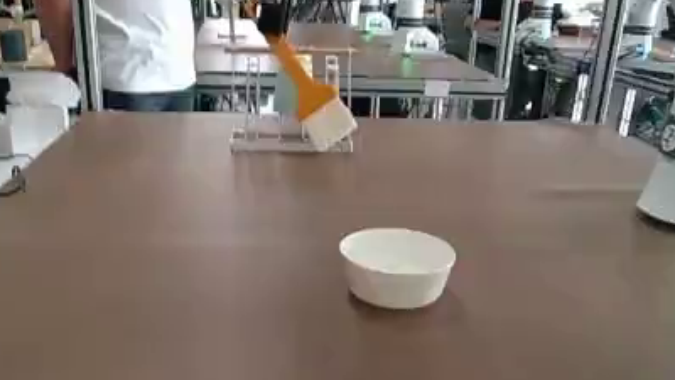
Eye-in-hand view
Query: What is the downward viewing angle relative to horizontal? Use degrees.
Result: Approx. 18°
